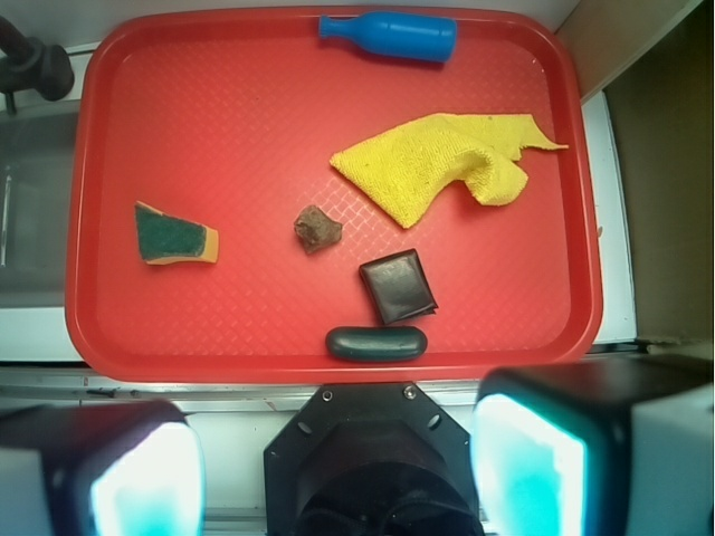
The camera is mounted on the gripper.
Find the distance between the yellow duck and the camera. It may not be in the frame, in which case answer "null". null
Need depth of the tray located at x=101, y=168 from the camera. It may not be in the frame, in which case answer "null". around 0.287 metres
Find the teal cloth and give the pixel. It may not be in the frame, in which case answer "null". null
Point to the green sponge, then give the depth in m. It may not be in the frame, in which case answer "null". x=174, y=237, 0.256 metres
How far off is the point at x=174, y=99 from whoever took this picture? around 0.292 metres
